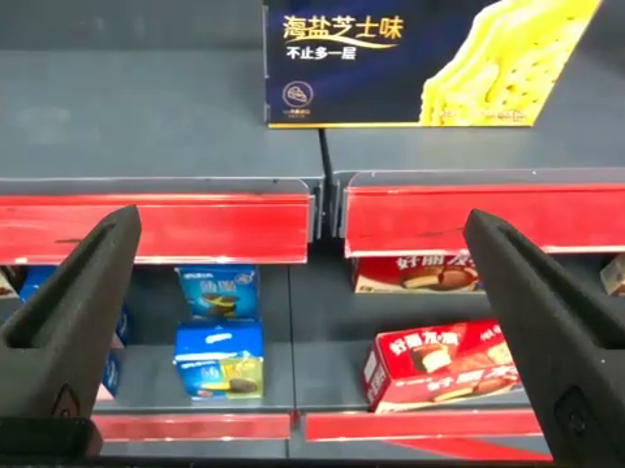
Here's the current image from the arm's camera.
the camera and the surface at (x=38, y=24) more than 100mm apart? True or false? True
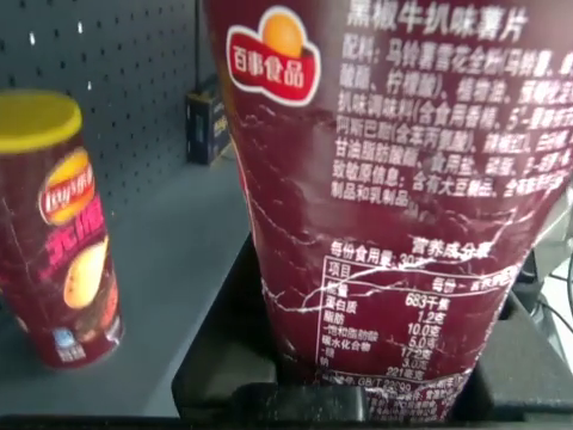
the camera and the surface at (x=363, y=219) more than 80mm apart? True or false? False
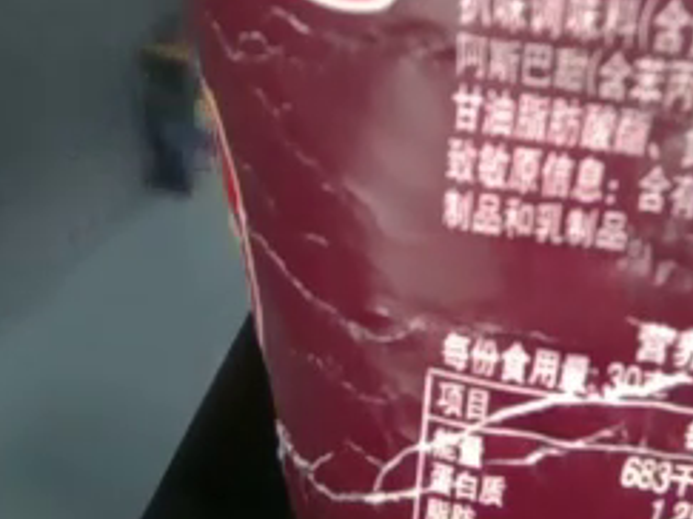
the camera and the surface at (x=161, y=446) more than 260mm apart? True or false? True
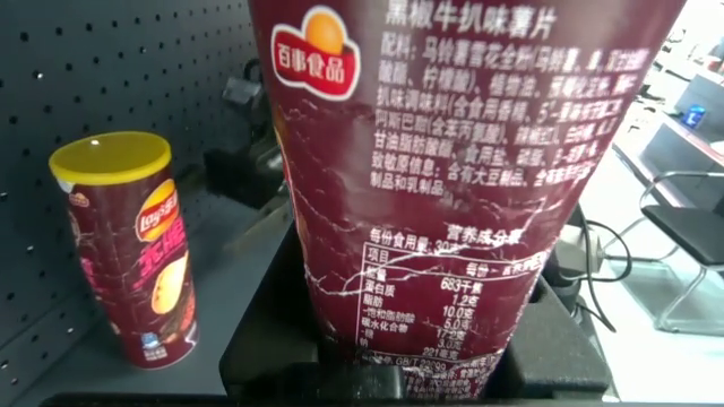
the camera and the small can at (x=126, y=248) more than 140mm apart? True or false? True
